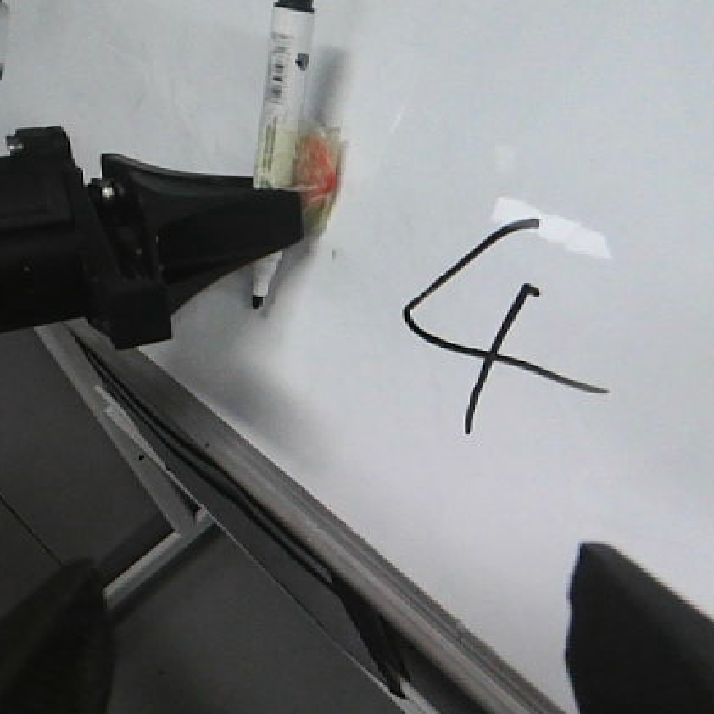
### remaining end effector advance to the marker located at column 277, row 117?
25.0 cm

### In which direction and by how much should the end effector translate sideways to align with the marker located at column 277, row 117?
Left by 2.2 cm

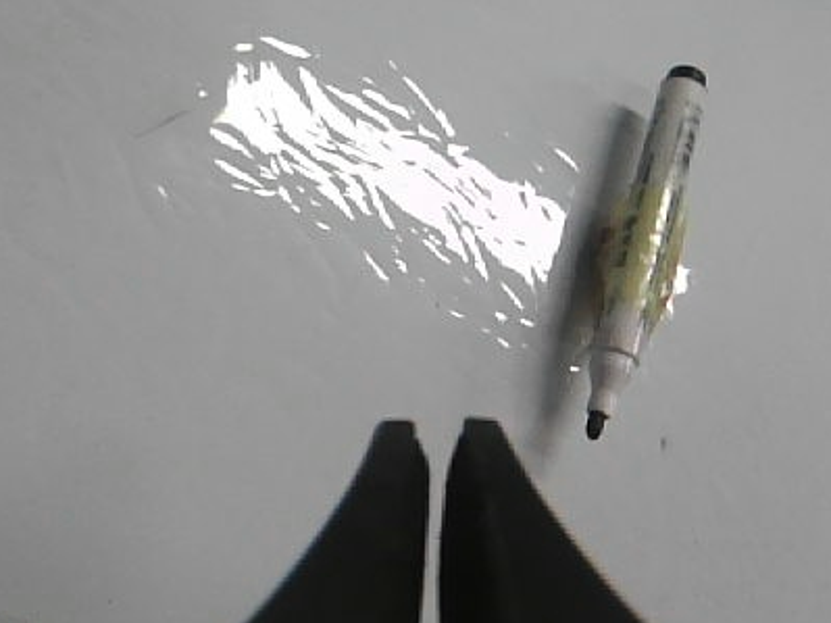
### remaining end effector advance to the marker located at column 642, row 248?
18.9 cm

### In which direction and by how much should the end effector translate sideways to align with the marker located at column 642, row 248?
Right by 6.4 cm

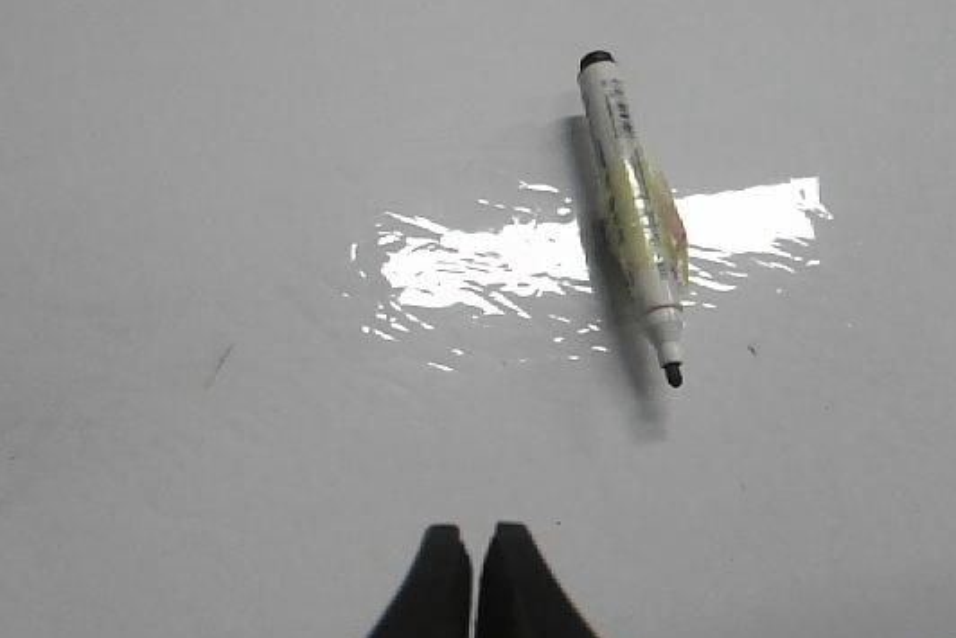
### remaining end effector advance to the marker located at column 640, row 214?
19.4 cm

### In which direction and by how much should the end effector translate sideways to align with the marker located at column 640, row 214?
Right by 5.8 cm

